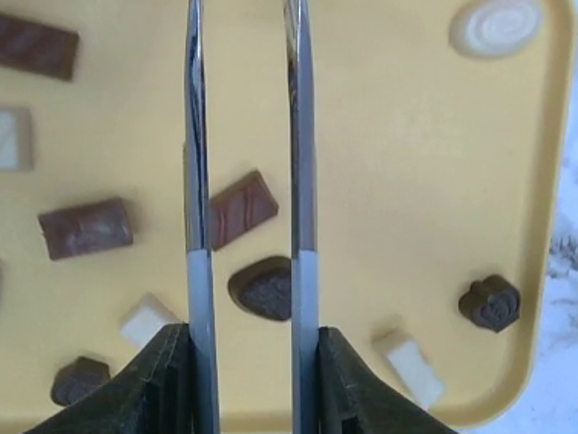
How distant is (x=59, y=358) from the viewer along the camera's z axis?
0.273 metres

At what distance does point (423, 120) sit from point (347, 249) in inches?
2.68

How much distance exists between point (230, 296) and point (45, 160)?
3.98 inches

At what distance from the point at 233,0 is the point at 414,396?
0.638 feet

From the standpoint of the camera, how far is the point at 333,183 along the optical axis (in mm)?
277

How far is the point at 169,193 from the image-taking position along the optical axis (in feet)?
0.879

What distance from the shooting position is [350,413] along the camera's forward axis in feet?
0.287

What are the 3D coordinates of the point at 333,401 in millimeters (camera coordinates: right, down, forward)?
(7, 30, 96)

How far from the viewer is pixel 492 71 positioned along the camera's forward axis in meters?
0.278

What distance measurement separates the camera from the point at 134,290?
0.273 metres

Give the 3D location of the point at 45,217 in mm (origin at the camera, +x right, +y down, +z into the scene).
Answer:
(-100, 0, 246)

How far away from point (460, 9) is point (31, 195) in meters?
0.204

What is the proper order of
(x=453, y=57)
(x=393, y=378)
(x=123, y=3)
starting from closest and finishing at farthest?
(x=123, y=3) → (x=453, y=57) → (x=393, y=378)

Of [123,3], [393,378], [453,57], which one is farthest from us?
[393,378]

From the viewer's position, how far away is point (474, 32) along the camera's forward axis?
26.2cm

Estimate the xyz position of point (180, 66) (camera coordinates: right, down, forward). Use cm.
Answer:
(-4.6, -6.3, 25.9)

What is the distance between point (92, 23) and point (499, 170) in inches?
7.56

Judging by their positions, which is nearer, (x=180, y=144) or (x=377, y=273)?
(x=180, y=144)

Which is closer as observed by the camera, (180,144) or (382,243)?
(180,144)

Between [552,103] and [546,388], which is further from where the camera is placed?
[546,388]

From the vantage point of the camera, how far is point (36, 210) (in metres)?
0.261

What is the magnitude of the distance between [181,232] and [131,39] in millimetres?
85

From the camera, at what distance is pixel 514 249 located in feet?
0.964
